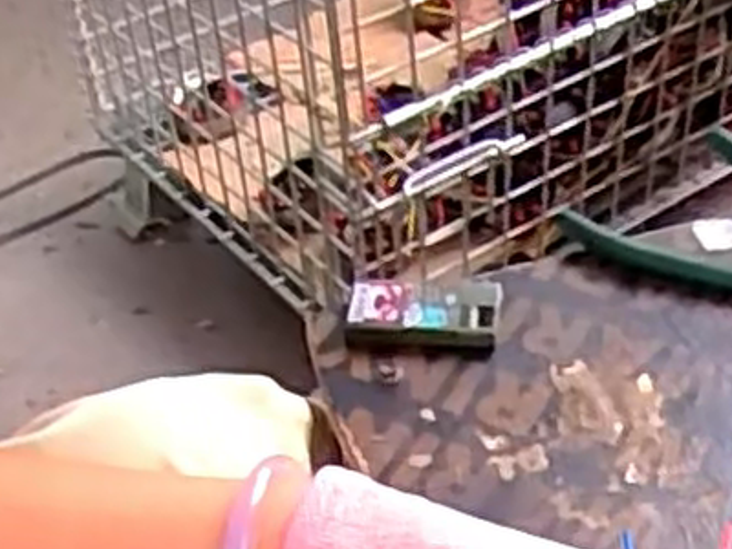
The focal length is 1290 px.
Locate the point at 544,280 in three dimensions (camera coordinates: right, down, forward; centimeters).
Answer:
(8.2, 0.3, 58.9)

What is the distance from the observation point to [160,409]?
516 mm

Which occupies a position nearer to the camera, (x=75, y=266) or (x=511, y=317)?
(x=511, y=317)

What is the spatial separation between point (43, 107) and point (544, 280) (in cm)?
135.3

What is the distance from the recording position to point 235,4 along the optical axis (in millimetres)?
1388

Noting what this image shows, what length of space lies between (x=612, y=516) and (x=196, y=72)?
1.03 meters

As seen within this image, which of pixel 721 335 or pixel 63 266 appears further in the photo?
pixel 63 266

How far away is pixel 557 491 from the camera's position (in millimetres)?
498

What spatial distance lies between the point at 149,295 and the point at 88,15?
32.2 cm

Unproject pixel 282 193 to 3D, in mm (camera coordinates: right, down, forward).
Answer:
(-82, -81, 1290)

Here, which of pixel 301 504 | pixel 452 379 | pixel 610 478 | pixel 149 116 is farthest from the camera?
pixel 149 116

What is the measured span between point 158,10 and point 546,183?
481mm

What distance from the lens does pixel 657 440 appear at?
0.51 meters

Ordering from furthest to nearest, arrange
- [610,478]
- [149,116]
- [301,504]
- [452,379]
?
[149,116]
[452,379]
[610,478]
[301,504]

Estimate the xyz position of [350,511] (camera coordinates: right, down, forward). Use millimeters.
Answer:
(-5, 73, 395)

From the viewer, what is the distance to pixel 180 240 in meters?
1.59

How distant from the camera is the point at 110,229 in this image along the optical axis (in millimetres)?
1584

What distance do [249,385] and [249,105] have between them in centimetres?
90.9

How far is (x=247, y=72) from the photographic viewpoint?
4.696ft

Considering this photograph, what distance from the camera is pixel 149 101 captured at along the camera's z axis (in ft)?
4.88

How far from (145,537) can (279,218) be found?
91.0cm

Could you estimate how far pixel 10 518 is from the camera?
0.41 m

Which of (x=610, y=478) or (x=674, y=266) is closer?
(x=610, y=478)
